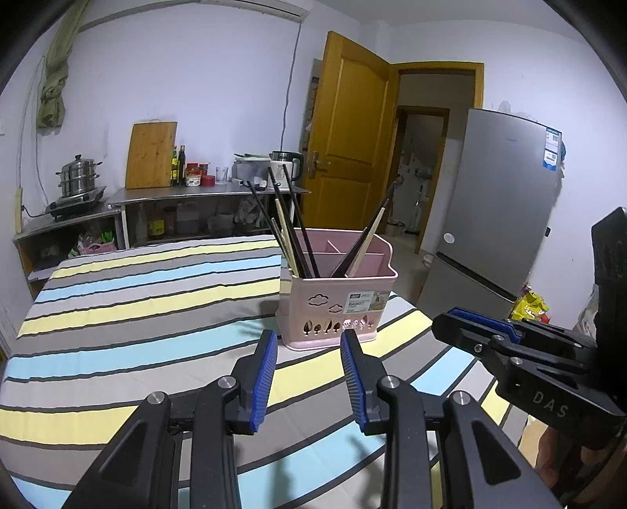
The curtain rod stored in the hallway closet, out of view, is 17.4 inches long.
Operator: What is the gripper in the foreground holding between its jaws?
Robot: Nothing, its jaws are empty.
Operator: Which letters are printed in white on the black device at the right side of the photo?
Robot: The letters DAS are printed on it.
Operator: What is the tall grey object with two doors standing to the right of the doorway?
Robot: It is a refrigerator.
Operator: what is distance of the spot at (150, 208) to the camera
Answer in mm.
Robot: 1223 mm
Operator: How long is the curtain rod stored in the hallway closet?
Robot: The curtain rod is 17.4 inches long.
Operator: Give the depth of the pink utensil basket located at (336, 304) relative to the camera. Answer in mm.
Robot: 303 mm
Operator: Checking: how far is the striped tablecloth located at (136, 313) from my camera right now? Answer in mm.
Robot: 313 mm
